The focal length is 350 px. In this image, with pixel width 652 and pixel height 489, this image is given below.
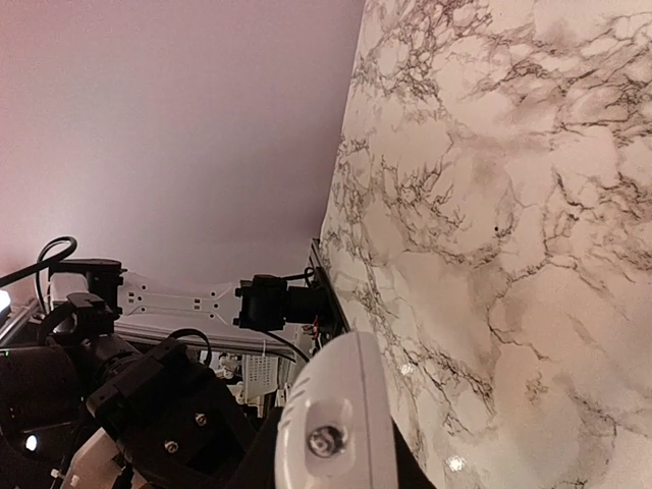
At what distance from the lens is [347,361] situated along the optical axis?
59mm

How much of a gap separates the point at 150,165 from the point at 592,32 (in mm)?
733

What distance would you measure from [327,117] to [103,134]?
0.475 meters

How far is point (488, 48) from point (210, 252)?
67.0cm

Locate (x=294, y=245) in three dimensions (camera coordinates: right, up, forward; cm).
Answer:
(-5.0, -0.7, 76.7)

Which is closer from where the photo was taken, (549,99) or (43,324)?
(549,99)

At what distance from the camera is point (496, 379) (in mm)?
179

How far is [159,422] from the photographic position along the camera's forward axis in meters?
0.143

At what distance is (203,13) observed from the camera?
573 mm

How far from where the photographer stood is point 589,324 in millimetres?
123

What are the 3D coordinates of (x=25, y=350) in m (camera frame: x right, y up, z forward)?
(-0.191, -0.071, 0.166)

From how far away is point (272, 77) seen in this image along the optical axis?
636 mm

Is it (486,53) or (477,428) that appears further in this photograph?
(486,53)

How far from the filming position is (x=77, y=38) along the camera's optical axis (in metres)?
0.536

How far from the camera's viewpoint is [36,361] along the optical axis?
0.538 ft

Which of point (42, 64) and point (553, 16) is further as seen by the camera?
point (42, 64)

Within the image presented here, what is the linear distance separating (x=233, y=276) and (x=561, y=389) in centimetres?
71.9
